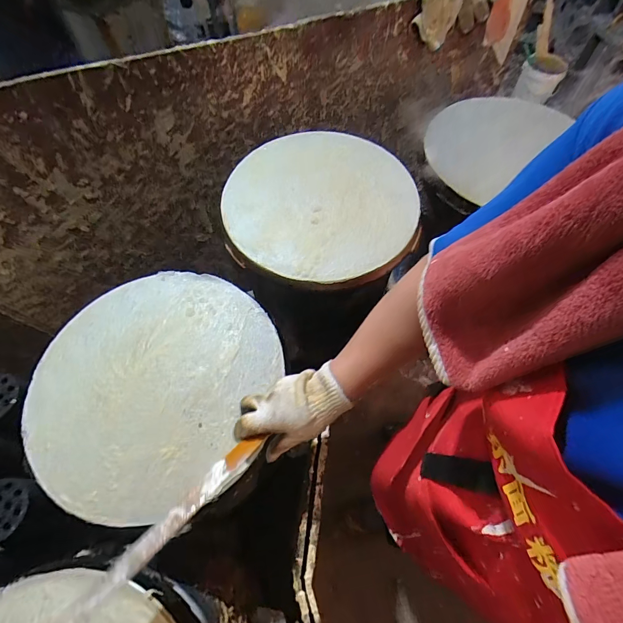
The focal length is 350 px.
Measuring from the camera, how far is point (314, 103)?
0.932 meters

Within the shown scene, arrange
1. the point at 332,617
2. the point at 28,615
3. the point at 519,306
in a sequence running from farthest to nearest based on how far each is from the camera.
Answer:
the point at 332,617, the point at 28,615, the point at 519,306

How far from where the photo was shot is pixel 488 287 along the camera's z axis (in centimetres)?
24.9

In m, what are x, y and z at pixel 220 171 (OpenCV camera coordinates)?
(-0.255, -0.394, 0.984)

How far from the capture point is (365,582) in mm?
1075

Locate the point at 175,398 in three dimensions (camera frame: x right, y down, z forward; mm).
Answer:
(-203, 129, 520)

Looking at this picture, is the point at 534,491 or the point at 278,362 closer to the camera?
the point at 534,491

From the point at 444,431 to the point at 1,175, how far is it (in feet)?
3.391

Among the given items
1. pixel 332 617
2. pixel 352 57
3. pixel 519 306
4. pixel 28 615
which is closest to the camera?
pixel 519 306

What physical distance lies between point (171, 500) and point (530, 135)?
85.7cm

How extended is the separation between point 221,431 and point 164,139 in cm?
70.6

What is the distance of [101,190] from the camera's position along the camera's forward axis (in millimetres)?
889

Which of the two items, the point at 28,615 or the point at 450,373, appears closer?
the point at 450,373

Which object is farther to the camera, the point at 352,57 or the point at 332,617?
the point at 332,617

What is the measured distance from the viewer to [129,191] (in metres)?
0.924

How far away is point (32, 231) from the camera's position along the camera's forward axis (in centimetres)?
91.3

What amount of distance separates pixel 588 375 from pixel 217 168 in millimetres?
972

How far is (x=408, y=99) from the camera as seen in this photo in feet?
3.317

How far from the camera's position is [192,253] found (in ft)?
3.988

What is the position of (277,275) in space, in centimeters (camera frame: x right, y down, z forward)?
(-6.1, -6.4, 62.5)

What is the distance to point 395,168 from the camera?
0.723m

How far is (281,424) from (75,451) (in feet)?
1.003

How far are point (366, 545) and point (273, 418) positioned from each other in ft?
3.015
